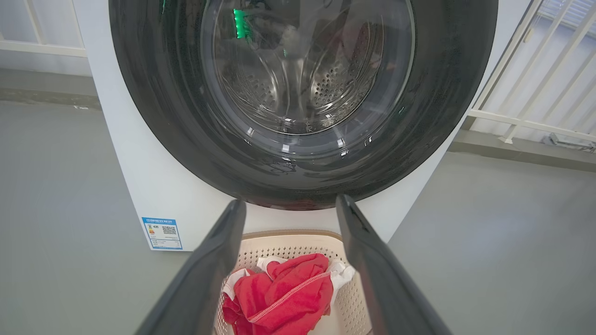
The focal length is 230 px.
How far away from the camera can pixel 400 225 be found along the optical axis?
718mm

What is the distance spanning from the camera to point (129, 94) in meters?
0.297

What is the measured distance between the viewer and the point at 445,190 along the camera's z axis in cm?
93.6

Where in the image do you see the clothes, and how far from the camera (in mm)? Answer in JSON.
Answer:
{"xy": [283, 289], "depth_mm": 371}

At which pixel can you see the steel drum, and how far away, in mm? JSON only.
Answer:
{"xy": [302, 88], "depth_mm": 359}

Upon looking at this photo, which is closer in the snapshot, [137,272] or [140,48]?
[140,48]

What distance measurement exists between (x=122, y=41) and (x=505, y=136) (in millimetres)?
1729

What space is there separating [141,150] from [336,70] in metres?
0.322

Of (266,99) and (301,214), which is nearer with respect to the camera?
(266,99)

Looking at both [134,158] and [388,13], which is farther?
[134,158]

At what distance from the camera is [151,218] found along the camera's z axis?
1.412 feet

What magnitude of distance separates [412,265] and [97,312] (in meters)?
0.700

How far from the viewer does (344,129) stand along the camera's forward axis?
0.392 metres

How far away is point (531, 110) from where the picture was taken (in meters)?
1.184

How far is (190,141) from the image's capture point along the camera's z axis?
1.055 ft

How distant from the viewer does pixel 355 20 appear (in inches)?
11.80

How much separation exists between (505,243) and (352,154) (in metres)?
0.751

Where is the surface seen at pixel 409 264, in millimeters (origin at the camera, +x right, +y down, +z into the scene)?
(301, 272, 596)

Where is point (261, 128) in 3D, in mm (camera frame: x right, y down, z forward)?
(-58, -56, 376)
